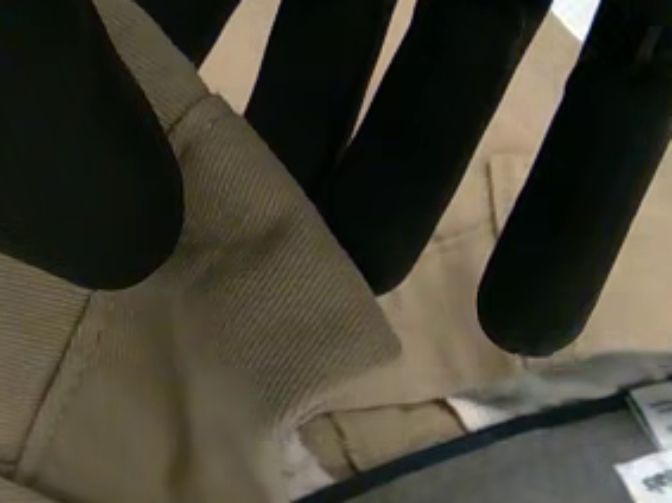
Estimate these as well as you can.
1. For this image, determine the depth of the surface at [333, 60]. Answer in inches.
5.4 in or so.
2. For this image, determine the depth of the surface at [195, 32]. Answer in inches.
5.5 in or so.
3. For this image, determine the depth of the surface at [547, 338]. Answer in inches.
5.1 in or so.
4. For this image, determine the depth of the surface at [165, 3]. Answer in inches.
5.4 in or so.
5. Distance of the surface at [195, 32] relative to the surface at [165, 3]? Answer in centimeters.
I'd say 0.6 cm.
